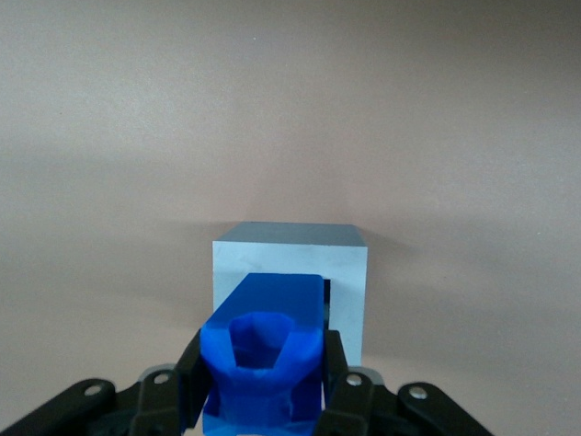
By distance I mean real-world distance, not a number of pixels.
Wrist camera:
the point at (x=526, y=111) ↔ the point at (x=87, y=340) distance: 39.9 cm
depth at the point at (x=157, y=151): 27.9 cm
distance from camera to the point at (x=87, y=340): 30.6 cm
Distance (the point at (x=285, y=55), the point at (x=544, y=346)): 30.8 cm
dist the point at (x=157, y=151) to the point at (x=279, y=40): 12.5 cm
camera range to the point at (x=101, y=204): 28.8 cm
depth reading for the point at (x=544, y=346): 28.1 cm
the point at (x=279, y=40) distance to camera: 26.2 cm
